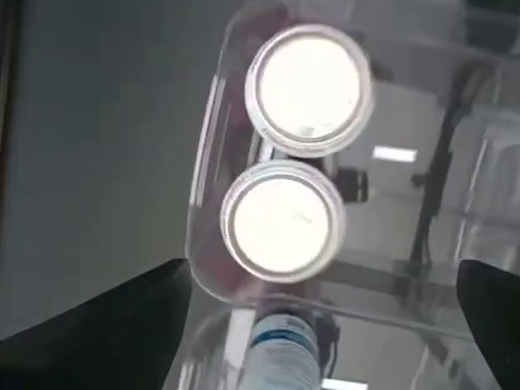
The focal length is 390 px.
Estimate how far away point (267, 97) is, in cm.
18.0
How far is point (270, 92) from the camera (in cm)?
18.0
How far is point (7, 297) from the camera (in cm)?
33.1
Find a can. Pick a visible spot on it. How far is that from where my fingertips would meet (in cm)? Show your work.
Where the fingertips would meet: at (332, 277), depth ~ 11.0 cm
Can: at (308, 79), depth ~ 18.2 cm
Ahead = object depth - fingertip depth = 18.2 - 11.0 = 7.2 cm
Right of the fingertips ~ -0.5 cm
Down from the fingertips ~ -8.0 cm
Total distance = sqrt(ahead**2 + right**2 + down**2) = sqrt(7.2**2 + (-0.5)**2 + (-8.0)**2) = 10.8 cm
